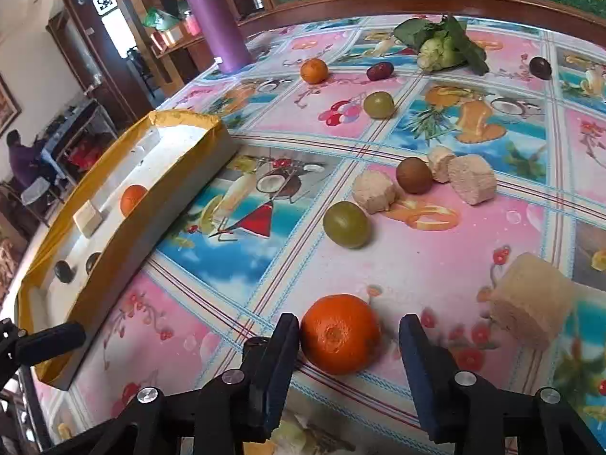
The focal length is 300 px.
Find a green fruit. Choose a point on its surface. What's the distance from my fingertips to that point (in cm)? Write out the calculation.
Where the fingertips would meet: at (348, 326), depth ~ 12.9 cm
Green fruit: at (346, 224), depth ~ 15.5 cm
Forward = object depth - fingertip depth = 15.5 - 12.9 = 2.6 cm
Right of the fingertips ~ -0.1 cm
Down from the fingertips ~ -4.7 cm
Distance = sqrt(forward**2 + right**2 + down**2) = sqrt(2.6**2 + (-0.1)**2 + (-4.7)**2) = 5.4 cm
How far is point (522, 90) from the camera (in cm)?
22.6
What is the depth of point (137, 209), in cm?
18.0
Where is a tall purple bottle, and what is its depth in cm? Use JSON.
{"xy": [213, 20], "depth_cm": 35.3}
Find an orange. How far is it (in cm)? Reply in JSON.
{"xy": [338, 328], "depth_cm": 10.9}
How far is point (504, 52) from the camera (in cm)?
26.9
